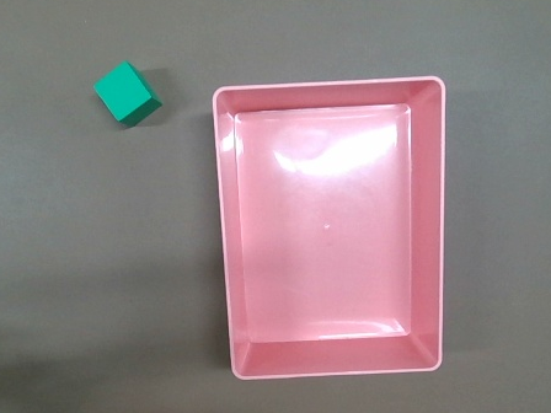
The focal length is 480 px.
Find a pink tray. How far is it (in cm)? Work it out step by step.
Pixel: (431, 216)
Edges: (328, 82), (342, 374)
Size in pixels = √((342 - 328)² + (374 - 82)²) = 292 px
Actual size ≈ 32.7 cm
Depth = focal length × actual size / size in pixels = 480 × 32.7 / 292 = 53.8 cm
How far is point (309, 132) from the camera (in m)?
0.593
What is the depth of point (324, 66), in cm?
57.8
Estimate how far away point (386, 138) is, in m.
0.593
